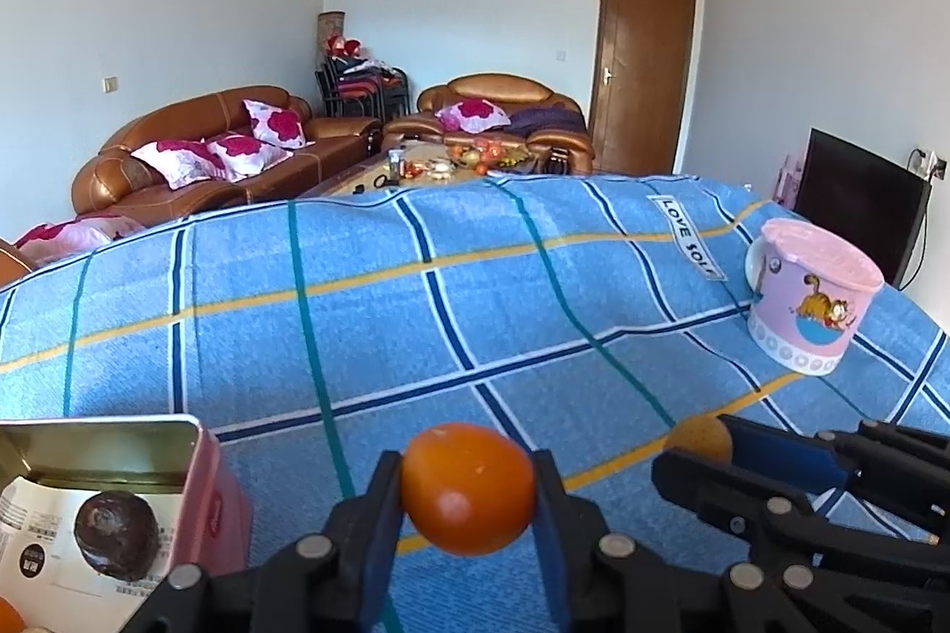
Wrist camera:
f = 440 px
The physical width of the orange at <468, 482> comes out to 33 millimeters.
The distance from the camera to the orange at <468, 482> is 99 millimeters.
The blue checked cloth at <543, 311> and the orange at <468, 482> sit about 188 millimeters from each other.
